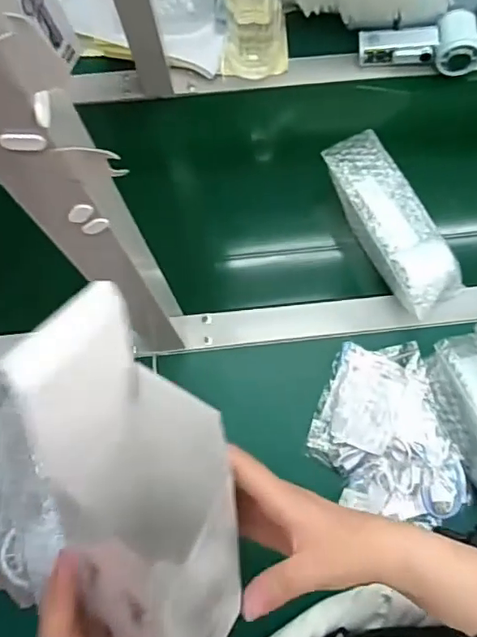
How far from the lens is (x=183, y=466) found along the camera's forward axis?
318 mm

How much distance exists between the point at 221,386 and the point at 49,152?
0.404 meters

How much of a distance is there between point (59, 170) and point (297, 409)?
0.435 meters

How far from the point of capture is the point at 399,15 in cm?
63.1

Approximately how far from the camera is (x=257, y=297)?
1093 millimetres

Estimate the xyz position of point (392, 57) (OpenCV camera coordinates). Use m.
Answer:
(0.201, -0.340, 0.672)

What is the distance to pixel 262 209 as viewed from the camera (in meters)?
1.018

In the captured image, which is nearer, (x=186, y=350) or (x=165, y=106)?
(x=186, y=350)

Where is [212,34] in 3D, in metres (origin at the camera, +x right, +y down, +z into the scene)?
(-0.033, -0.369, 0.688)

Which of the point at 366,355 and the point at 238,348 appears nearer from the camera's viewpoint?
the point at 366,355

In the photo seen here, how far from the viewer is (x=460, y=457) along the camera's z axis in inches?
20.83

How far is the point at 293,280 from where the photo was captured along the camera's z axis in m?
1.056

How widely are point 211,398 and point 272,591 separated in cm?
35.8

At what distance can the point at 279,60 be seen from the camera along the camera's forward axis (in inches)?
27.21

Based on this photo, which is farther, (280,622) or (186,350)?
(186,350)

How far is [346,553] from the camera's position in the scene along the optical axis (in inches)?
11.58

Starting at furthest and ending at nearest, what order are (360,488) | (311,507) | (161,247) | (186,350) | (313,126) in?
(161,247), (313,126), (186,350), (360,488), (311,507)

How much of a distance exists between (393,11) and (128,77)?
1.141ft

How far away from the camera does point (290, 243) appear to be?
1.052 metres

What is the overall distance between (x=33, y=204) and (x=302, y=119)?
0.612m

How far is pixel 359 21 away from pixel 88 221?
51.5cm

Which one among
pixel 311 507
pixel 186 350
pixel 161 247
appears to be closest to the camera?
pixel 311 507

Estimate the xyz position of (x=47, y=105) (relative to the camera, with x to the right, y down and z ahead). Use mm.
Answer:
(-79, -89, 226)
